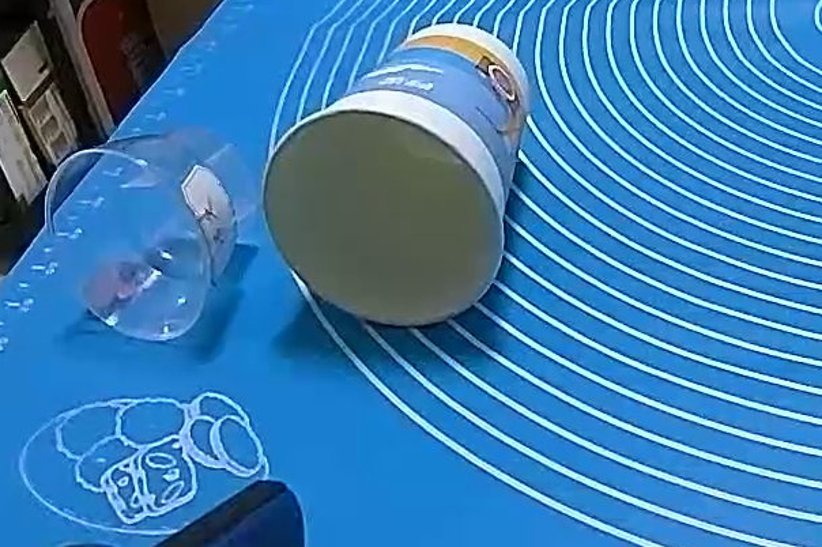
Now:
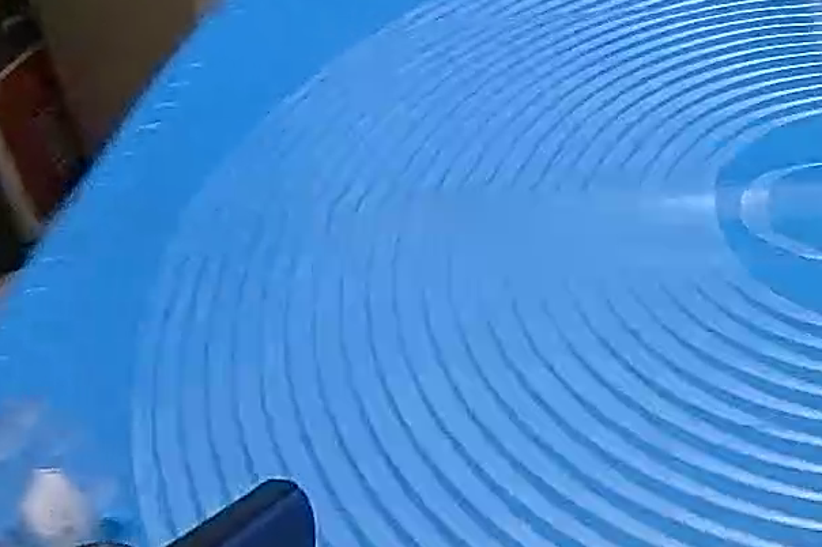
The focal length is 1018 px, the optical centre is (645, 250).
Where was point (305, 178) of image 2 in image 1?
[414, 4]
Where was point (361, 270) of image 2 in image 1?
hidden
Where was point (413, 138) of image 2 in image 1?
out of view
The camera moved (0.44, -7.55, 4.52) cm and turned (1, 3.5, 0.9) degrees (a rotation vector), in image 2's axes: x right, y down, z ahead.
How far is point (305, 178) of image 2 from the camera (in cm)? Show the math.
Same point in image 1: (414, 4)
Lens distortion: too large to triangulate
Estimated depth ≈ 40.6 cm
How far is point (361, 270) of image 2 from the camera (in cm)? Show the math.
Same point in image 1: hidden, so can't triangulate
Estimated depth ≈ 35.9 cm
